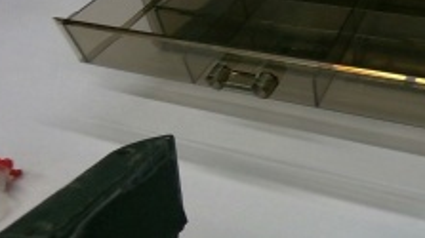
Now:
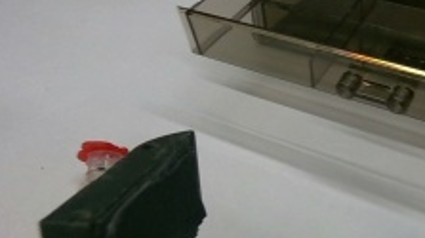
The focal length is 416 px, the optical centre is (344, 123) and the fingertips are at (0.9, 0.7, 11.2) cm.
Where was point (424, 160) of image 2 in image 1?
[309, 142]
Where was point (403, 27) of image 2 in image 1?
[287, 20]
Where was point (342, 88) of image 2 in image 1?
[211, 80]
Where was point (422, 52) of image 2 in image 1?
[309, 42]
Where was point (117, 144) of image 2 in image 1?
out of view
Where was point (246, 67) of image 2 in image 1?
[133, 71]
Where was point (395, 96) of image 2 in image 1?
[258, 81]
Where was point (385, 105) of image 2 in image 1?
[252, 91]
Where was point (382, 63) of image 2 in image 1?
[248, 53]
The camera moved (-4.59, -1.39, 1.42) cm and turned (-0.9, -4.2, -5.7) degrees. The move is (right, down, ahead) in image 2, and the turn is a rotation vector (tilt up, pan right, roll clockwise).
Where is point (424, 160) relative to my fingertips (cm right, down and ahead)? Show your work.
In image 1: (309, 142)
Lens distortion: small
With the camera's turn undone = (309, 142) rotated by (0.9, 4.2, 5.7) degrees = (338, 133)
Parallax in x = 338 − 424 = -86 px
Pixels from centre = 338 − 344 = -6 px
Depth = (focal length × move right − pixels from centre × move ahead) ÷ parallax = (416 × (-4.59) − (-6) × 1.42) ÷ (-86) = (-1909.44 − (-8.52)) ÷ (-86) = -1900.92 ÷ (-86) = 22.1 cm
Right of the camera = (x − centre x) × depth ÷ focal length = (424 − 344) × 22.1 ÷ 416 = 4.2 cm
Down from the camera = (y − centre y) × depth ÷ focal length = (160 − 123) × 22.1 ÷ 416 = 2.0 cm
From the fingertips = (right, down, depth) − fingertips = (4.2, 2.0, 22.1) − (0.9, 0.7, 11.2) = (3.3, 1.3, 10.9) cm
Between the fingers? no
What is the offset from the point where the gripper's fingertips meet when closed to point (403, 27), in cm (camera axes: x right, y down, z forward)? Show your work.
In image 1: (287, 20)
Lens distortion: small
With the camera's turn undone = (287, 20) rotated by (0.9, 4.2, 5.7) degrees = (328, 10)
Parallax in x = 328 − 403 = -75 px
Pixels from centre = 328 − 344 = -16 px
Depth = (focal length × move right − pixels from centre × move ahead) ÷ parallax = (416 × (-4.59) − (-16) × 1.42) ÷ (-75) = (-1909.44 − (-22.72)) ÷ (-75) = -1886.72 ÷ (-75) = 25.2 cm
Right of the camera = (x − centre x) × depth ÷ focal length = (403 − 344) × 25.2 ÷ 416 = 3.6 cm
Down from the camera = (y − centre y) × depth ÷ focal length = (27 − 123) × 25.2 ÷ 416 = -5.8 cm
From the fingertips = (right, down, depth) − fingertips = (3.6, -5.8, 25.2) − (0.9, 0.7, 11.2) = (2.7, -6.5, 14.0) cm
Between the fingers? no
